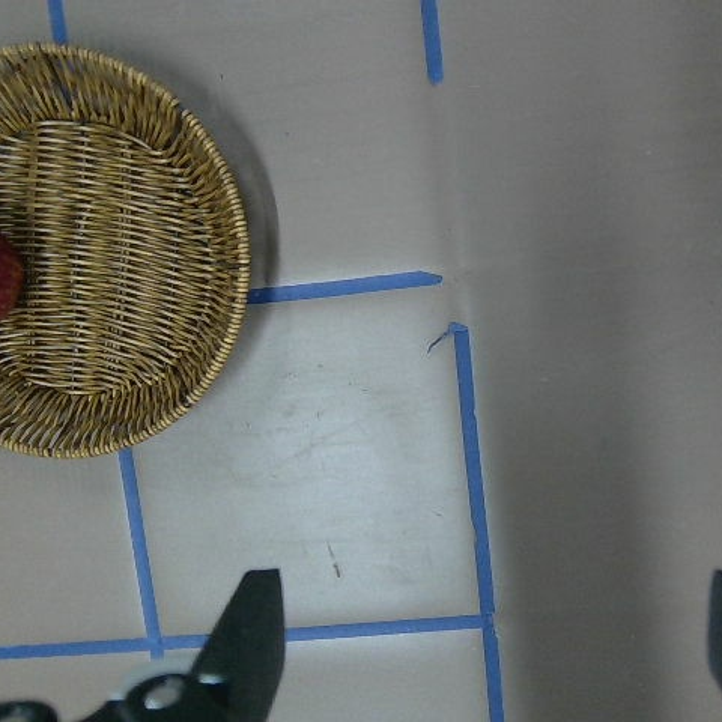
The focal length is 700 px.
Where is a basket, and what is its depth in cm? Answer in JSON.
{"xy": [66, 149], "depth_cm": 44.7}
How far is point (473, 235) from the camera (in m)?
0.445
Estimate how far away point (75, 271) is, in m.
0.456
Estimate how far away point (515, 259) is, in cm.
44.6
